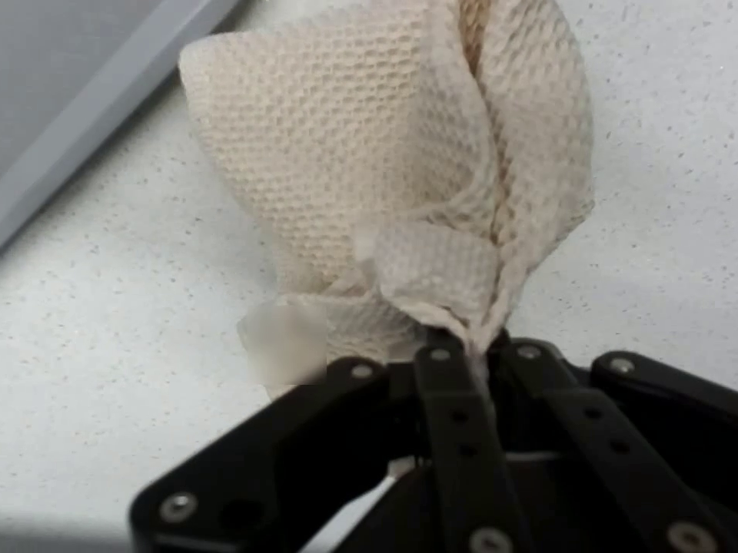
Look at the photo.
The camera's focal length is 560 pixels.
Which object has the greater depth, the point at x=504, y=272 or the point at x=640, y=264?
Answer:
point at x=640, y=264
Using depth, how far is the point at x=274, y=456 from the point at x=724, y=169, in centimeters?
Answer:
34.2
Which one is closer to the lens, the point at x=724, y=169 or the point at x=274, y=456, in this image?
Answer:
point at x=274, y=456
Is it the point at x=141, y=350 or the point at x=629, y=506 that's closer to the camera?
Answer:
point at x=629, y=506
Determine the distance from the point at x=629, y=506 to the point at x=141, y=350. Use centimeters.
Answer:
32.6
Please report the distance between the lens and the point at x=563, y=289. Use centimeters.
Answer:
37.3
